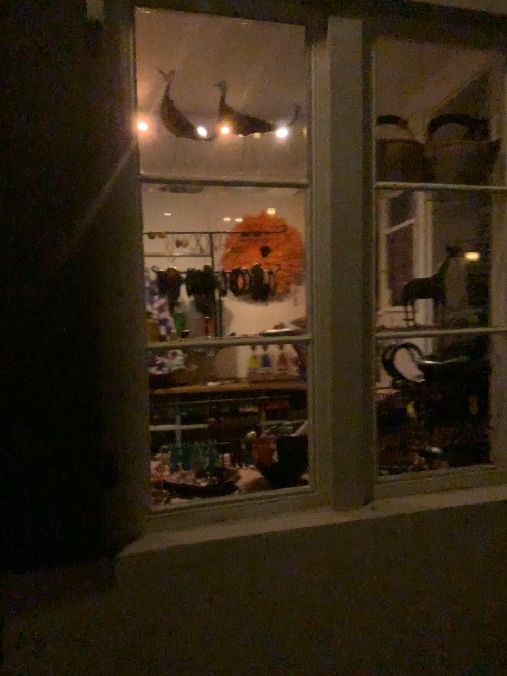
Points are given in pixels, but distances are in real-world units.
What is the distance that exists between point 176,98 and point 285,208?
1838mm

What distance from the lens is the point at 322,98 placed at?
1711mm

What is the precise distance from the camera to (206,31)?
7.68ft

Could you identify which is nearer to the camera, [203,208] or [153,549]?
[153,549]

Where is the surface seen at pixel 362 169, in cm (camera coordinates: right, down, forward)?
(33, -49, 173)

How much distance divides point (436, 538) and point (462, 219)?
1.70 m

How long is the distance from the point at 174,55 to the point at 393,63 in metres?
1.03

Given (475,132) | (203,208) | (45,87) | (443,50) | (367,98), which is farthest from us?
(203,208)

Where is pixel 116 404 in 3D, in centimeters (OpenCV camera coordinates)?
(-36, 20, 152)

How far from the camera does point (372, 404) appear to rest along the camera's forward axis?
1830 mm

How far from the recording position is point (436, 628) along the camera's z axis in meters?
1.80

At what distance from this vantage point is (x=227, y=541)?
1.60m

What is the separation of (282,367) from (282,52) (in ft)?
8.43

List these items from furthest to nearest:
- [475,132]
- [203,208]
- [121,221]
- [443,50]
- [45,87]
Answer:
[203,208]
[443,50]
[475,132]
[121,221]
[45,87]

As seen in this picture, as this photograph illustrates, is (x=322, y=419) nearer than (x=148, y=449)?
No

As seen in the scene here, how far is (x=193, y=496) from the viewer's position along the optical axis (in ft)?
5.63

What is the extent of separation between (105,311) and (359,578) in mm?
1091

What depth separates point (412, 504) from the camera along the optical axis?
5.80 ft

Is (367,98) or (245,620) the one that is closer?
(245,620)

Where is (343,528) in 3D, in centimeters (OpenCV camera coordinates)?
(27, 59, 169)

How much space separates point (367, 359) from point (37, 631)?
1.18 metres

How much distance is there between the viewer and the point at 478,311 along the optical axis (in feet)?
7.15

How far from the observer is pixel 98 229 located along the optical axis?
4.77 feet
